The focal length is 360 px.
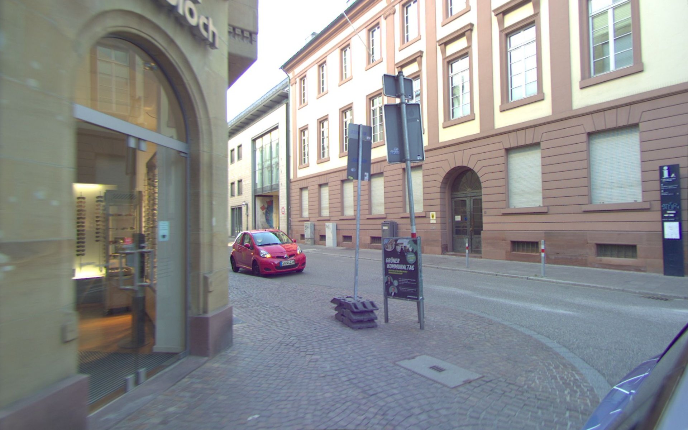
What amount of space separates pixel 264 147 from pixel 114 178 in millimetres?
26188

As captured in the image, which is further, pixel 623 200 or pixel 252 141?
pixel 252 141

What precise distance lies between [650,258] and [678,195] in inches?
69.6

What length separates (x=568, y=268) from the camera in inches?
422

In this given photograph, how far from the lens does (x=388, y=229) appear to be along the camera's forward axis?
1778 cm

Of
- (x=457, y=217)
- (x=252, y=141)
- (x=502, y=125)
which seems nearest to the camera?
(x=502, y=125)

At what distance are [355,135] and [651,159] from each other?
30.7 feet

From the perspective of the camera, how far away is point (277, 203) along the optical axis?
35.3 m

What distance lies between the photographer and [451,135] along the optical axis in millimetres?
15384

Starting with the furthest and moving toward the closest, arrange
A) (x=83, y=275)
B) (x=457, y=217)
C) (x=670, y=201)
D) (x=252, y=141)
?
1. (x=252, y=141)
2. (x=457, y=217)
3. (x=670, y=201)
4. (x=83, y=275)

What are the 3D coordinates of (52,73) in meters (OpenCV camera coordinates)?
(-1.81, -0.83, 2.24)

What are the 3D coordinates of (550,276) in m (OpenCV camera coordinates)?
(5.80, 1.72, 9.76)

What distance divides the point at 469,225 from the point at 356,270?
6.56 metres

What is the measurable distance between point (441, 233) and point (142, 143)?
14.0m

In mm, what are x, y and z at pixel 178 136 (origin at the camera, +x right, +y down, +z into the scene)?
(-1813, -808, 4009)

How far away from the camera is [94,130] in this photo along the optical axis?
7.04m

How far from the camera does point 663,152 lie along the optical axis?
961 cm

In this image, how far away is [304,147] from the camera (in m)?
26.9

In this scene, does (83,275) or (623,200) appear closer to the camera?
(83,275)

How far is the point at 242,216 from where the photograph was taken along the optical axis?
121 feet

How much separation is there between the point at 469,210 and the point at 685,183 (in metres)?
7.03

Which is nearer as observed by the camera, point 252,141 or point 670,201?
point 670,201

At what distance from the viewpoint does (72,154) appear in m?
2.40
